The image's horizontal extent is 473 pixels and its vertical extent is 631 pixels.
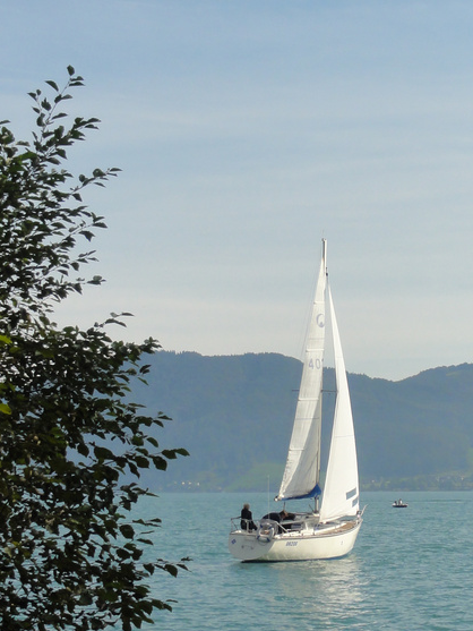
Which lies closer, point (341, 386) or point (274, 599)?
point (274, 599)

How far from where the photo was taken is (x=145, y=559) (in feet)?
213

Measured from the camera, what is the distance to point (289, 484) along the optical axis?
63.4 metres

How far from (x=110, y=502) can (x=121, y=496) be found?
151 millimetres

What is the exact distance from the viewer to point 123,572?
29.8 ft

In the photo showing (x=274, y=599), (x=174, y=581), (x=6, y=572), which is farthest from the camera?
(x=174, y=581)

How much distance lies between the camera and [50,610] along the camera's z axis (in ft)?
29.1

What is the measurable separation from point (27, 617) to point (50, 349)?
2.54 m

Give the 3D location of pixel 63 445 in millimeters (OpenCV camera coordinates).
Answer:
(-1589, 1208, 8907)

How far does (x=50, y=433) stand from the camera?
29.2 ft

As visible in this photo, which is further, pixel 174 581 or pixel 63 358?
pixel 174 581

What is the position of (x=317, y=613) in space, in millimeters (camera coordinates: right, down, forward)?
(3342, 12285, 38919)

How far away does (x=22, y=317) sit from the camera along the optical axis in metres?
9.97

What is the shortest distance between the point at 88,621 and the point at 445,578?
47118 millimetres

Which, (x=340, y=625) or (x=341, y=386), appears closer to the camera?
(x=340, y=625)

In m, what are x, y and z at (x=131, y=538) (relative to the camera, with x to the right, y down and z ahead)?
(-0.98, 2.11, 9.03)

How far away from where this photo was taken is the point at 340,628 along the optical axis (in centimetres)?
3359

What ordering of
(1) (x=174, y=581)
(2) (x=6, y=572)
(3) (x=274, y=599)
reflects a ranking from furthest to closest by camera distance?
1. (1) (x=174, y=581)
2. (3) (x=274, y=599)
3. (2) (x=6, y=572)

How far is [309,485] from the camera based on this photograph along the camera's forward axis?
6342cm

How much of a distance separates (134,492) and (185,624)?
27357mm

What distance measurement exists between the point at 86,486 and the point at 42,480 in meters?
0.50

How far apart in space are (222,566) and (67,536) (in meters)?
57.2

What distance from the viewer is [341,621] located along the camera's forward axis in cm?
3560
